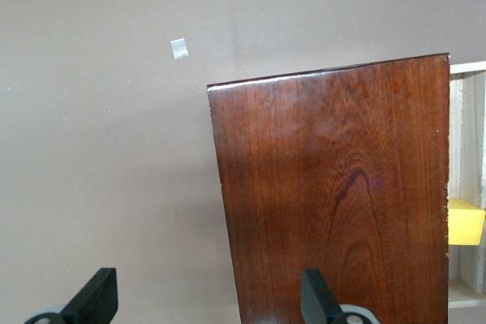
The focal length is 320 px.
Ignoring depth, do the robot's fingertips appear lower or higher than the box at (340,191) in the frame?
Lower
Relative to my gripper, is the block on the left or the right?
right
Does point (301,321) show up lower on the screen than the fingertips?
Yes
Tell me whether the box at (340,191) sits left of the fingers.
No
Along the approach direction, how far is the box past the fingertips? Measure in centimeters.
19.6
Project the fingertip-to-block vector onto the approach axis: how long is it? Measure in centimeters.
25.1
